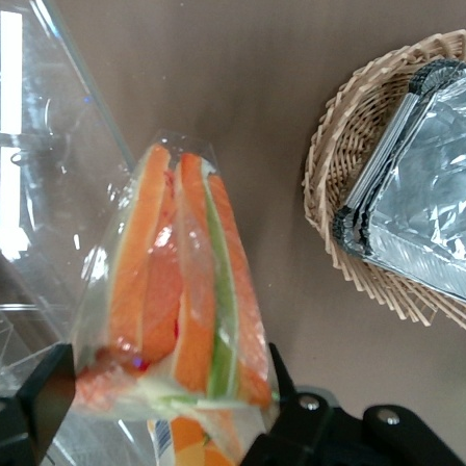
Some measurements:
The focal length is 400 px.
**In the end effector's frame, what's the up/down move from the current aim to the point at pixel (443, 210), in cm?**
On the wrist cam picture, the point at pixel (443, 210) is away from where the fingers aim, vertically, by 3.4 cm up.

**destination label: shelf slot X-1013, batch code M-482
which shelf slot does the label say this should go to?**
slot X-1013

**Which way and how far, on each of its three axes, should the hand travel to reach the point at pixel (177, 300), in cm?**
Expressed in the hand's own frame, the displacement to the point at pixel (177, 300) is 0.5 cm to the right, 3.2 cm up and 2.9 cm back.

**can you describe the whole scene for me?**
a clear bag of orange and green sticks is between two black gripper fingers over a plain brownish surface. on the left there's a clear plastic container, and on the right a wicker basket holds shiny silver packets with dark edges.

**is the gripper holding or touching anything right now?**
it seems to have a clear bag of orange and green sticks between its fingers.

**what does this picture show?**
a black gripper is at a clear plastic bag of orange and green sticks that look like cut vegetables, with a wicker basket of shiny silver packets nearby.

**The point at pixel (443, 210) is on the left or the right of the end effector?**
Relative to the end effector, the point at pixel (443, 210) falls on the right.

